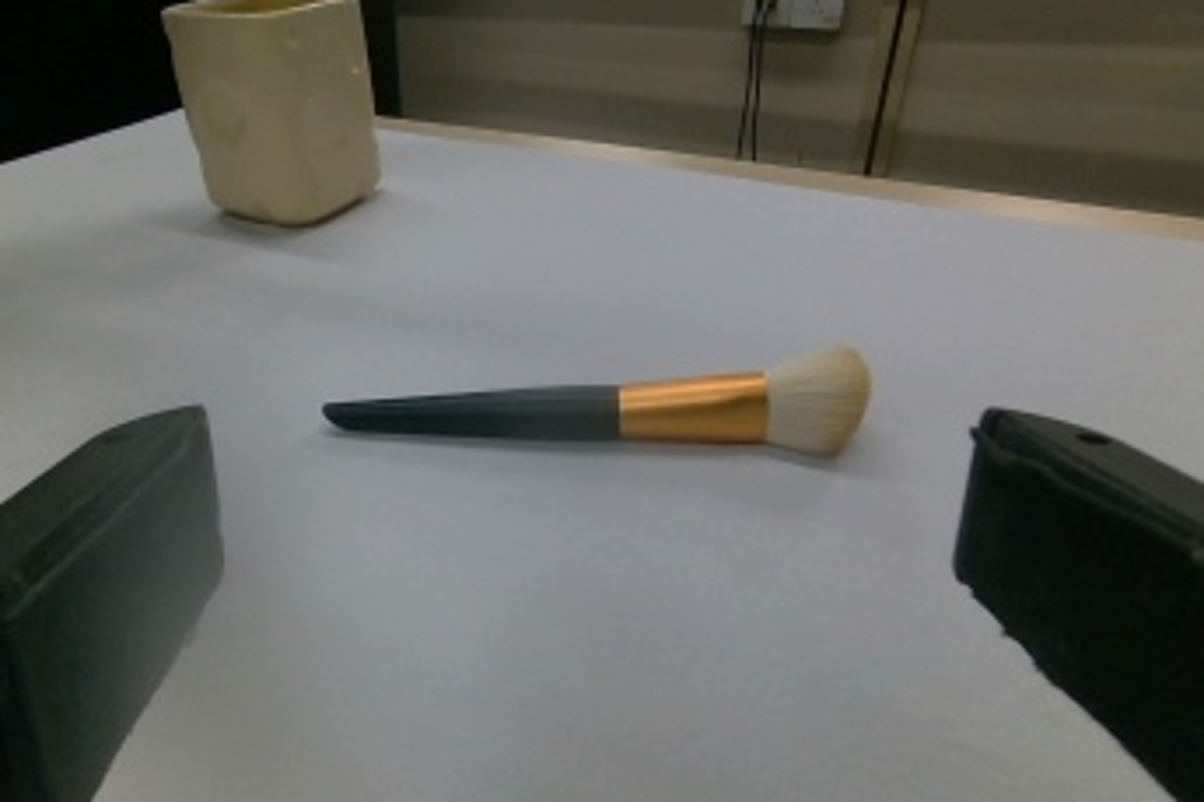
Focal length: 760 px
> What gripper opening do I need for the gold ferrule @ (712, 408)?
1.9cm.
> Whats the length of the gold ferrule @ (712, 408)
4.5cm.
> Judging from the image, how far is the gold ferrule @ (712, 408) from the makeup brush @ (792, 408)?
2.4cm.
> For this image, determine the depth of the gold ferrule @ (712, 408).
23.8cm.
